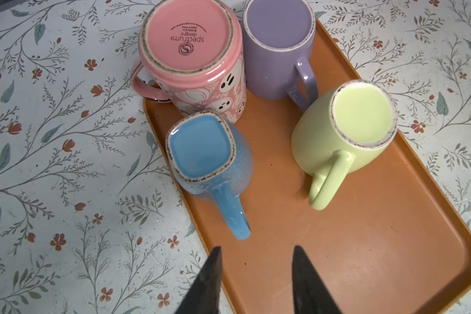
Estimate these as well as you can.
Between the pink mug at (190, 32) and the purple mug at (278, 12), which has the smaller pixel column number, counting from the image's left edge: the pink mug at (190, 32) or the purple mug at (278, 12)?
the pink mug
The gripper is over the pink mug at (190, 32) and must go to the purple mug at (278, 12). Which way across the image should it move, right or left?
right
